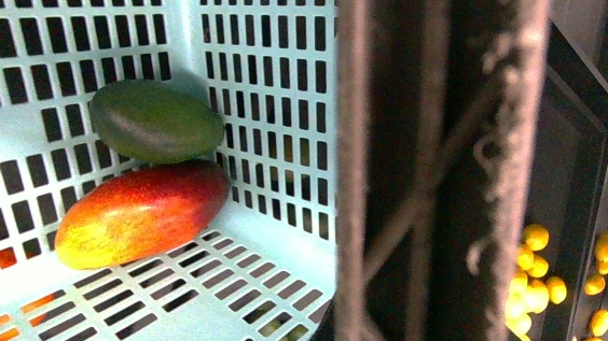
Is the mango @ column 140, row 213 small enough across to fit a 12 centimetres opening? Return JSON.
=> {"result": true}
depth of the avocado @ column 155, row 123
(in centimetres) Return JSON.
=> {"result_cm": 26.2}
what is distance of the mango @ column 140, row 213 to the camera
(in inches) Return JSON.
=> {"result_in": 10.3}
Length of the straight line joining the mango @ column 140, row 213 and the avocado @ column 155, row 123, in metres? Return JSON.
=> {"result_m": 0.056}
